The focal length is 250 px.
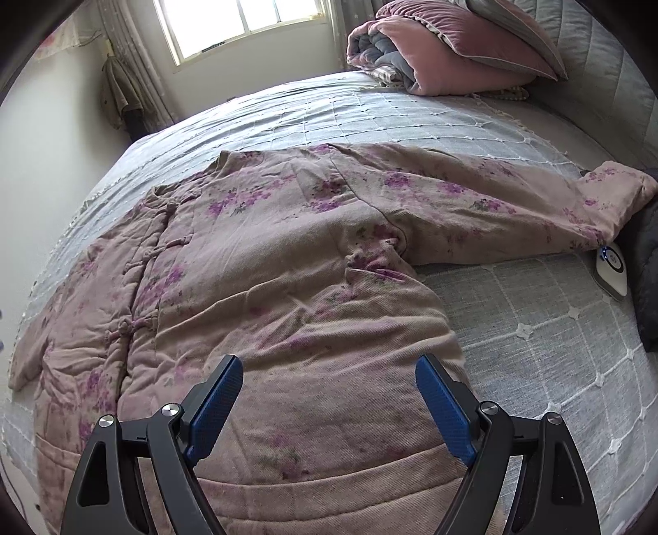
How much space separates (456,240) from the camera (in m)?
0.177

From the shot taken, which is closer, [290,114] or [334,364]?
[334,364]

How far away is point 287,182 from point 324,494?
28.6 centimetres

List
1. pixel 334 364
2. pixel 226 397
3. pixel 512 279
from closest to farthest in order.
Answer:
pixel 226 397 < pixel 334 364 < pixel 512 279

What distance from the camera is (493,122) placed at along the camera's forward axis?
1.238ft

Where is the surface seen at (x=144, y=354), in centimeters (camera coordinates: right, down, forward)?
(-16.2, 5.7, 17.1)

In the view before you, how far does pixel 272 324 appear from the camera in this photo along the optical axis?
0.540 ft

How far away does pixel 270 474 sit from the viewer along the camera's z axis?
0.107m

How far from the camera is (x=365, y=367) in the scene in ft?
0.434

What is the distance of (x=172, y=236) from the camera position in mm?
267

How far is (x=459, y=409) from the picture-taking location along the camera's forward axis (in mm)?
71

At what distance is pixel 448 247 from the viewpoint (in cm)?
17.9

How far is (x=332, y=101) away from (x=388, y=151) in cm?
49.1

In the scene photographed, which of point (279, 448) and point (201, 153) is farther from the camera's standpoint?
point (201, 153)

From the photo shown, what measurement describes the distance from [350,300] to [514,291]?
5.75 inches

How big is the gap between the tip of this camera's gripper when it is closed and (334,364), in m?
0.011

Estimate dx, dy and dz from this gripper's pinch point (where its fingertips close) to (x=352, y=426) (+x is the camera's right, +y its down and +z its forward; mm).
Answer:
(10, 33, -14)

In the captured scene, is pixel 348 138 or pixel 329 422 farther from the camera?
pixel 348 138

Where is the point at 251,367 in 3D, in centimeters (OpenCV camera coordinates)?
(-5.0, 4.9, 14.8)

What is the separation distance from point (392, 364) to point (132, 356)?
22.0cm

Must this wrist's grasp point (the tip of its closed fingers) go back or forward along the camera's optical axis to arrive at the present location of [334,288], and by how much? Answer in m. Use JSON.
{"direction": "forward", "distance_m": 0.042}

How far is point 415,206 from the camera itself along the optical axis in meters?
0.190

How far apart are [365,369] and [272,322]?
0.071m

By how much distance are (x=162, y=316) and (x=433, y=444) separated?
0.736ft

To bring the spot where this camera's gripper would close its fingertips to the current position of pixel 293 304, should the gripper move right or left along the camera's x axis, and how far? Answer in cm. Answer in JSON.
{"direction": "left", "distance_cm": 2.6}

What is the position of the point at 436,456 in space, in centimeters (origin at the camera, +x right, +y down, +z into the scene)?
(5.3, 8.3, 9.8)

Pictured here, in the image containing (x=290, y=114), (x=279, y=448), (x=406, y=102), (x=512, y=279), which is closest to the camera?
(x=279, y=448)
